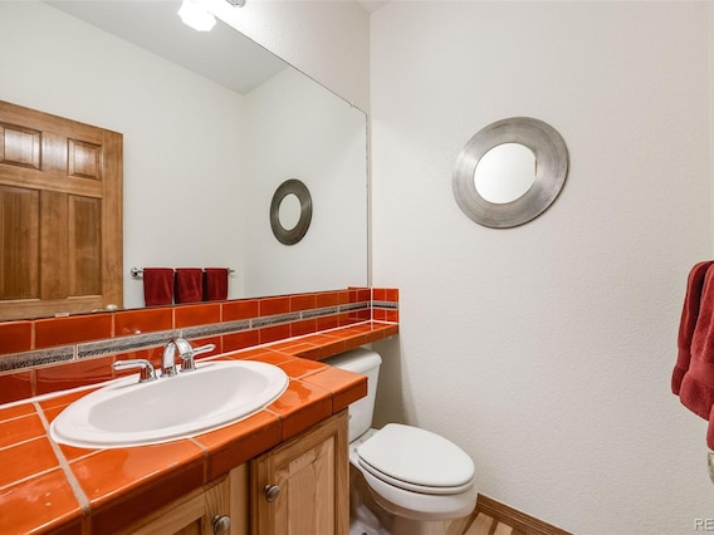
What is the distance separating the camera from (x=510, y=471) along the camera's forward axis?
48.3 inches

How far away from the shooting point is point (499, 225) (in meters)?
1.22

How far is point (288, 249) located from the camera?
1365 mm

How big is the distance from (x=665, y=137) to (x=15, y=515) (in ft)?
5.57

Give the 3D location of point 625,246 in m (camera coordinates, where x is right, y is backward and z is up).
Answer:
(0.95, -0.99, 0.07)

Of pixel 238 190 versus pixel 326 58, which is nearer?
pixel 238 190

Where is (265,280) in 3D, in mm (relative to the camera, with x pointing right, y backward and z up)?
(-369, -1243, -54)

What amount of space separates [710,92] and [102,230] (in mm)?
1840

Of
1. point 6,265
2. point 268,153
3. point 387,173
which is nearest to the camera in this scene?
point 6,265

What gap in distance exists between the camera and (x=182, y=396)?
823 mm

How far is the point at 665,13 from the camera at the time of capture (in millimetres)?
912

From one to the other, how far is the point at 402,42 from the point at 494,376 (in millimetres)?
1708

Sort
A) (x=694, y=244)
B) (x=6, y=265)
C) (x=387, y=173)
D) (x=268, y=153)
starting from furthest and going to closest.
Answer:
(x=387, y=173)
(x=268, y=153)
(x=694, y=244)
(x=6, y=265)

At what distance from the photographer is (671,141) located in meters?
0.91

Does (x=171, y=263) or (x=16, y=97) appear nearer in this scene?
(x=16, y=97)

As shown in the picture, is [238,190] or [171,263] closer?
[171,263]

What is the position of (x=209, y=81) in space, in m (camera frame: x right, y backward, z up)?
(-0.51, -1.07, 0.66)

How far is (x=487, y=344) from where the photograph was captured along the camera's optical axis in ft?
4.17

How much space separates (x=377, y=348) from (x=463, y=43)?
61.0 inches

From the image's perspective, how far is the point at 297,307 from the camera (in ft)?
4.35

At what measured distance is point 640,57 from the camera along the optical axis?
958 mm

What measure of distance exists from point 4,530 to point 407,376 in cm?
137

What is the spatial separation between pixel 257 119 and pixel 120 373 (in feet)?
3.24
